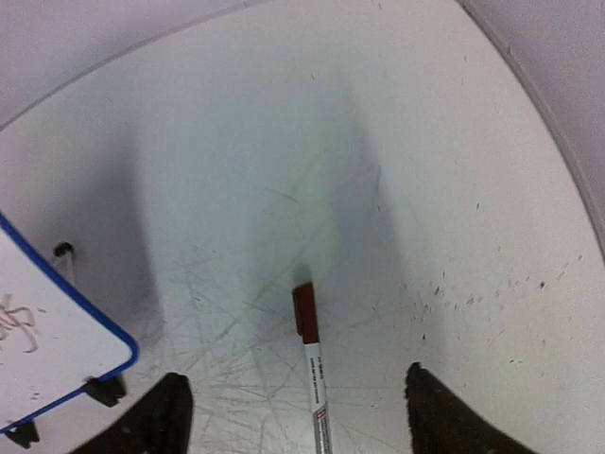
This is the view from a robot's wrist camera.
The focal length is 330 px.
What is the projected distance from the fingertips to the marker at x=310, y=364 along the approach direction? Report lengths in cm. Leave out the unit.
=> 8.7
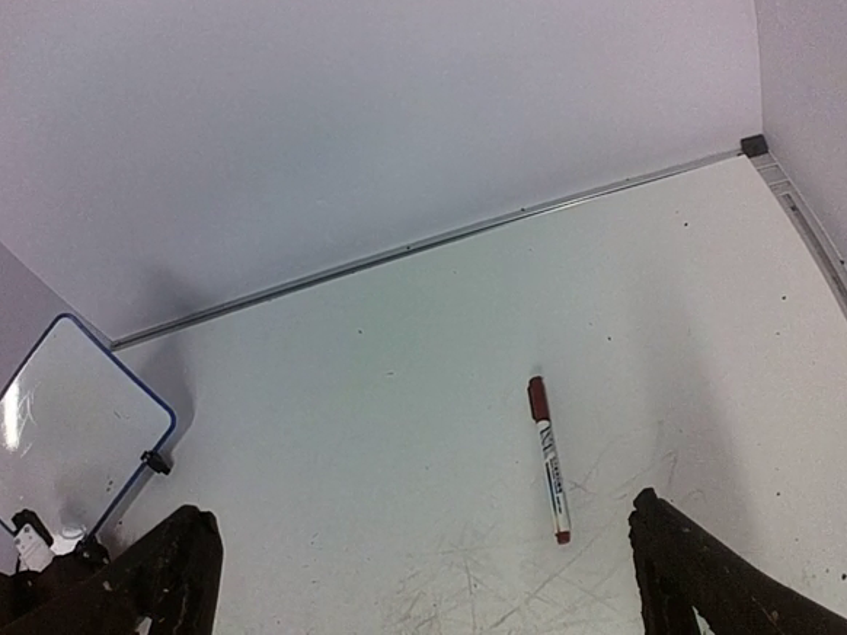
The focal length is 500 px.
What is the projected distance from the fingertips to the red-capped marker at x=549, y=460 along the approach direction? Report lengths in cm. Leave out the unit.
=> 20.3
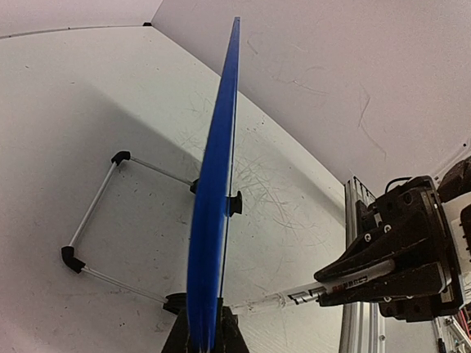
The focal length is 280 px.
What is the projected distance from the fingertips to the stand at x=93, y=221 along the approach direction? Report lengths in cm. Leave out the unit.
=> 15.1
